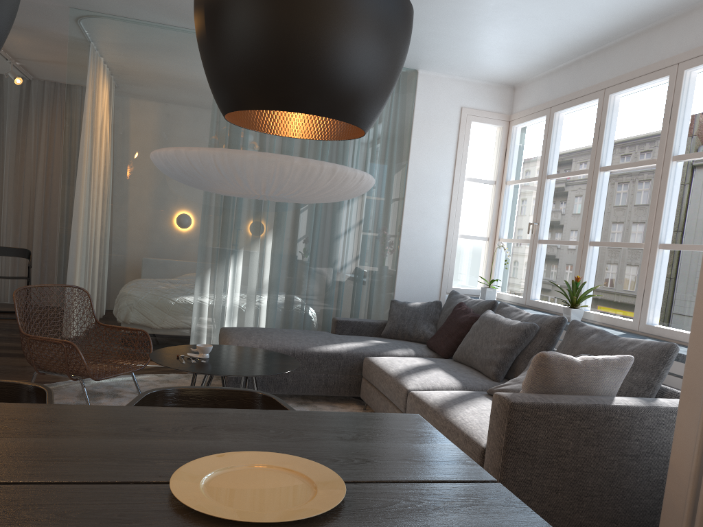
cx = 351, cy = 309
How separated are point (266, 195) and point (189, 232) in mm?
1549

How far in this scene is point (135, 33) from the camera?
481cm

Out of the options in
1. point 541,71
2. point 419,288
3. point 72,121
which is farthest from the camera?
point 419,288

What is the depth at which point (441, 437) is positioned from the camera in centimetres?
172

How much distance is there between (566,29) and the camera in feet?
13.6

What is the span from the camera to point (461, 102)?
5534mm

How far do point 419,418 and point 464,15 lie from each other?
10.6 feet

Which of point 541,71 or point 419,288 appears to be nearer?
point 541,71

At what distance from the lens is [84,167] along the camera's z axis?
15.9 ft

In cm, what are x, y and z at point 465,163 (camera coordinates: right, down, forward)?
(105, -134, 561)

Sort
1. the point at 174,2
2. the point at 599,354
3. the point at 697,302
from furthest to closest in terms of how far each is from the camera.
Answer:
the point at 174,2 → the point at 599,354 → the point at 697,302

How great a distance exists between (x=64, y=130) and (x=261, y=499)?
14.8ft

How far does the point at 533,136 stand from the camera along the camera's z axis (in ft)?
97.6

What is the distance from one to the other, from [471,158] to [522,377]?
3079cm

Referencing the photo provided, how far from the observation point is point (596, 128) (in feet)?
14.4

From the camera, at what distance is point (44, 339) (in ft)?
12.2

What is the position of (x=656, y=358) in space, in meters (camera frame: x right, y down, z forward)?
(1.44, 0.23, 2.87)

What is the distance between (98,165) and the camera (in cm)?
486

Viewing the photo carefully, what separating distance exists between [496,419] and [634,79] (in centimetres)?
286

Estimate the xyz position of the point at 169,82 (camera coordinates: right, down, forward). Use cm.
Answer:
(-147, -184, 491)

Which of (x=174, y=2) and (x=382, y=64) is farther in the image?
(x=174, y=2)

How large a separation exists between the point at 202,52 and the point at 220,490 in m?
0.84

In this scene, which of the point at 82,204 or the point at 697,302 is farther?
the point at 82,204
